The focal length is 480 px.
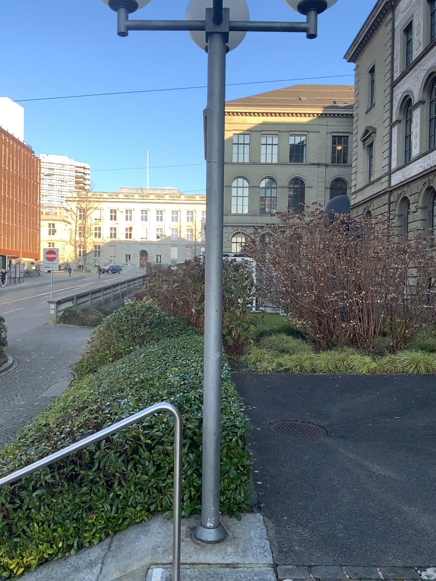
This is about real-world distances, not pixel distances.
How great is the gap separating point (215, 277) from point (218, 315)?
9.6 inches

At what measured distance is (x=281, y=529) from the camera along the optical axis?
10.3ft

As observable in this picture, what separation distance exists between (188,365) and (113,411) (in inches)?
44.5

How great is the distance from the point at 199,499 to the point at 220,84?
260cm

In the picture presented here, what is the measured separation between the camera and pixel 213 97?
115 inches

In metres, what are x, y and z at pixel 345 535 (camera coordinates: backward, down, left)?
(-3.06, 1.59, -0.81)

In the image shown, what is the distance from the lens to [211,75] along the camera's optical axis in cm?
296

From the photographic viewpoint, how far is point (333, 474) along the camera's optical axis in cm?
404

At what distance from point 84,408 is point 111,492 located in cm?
100

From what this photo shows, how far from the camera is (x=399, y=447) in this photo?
15.4 feet

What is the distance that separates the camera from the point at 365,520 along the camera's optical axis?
3264 mm

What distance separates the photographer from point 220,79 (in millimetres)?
2941

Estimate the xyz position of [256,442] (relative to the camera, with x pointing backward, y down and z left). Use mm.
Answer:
(-4875, 1600, -399)

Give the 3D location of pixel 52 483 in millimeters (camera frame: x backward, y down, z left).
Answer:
(-3510, 1449, 1198)

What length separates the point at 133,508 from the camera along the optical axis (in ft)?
10.9

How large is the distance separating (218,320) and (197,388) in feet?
5.06

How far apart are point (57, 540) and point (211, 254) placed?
2251 mm

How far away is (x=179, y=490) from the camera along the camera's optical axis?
335 cm
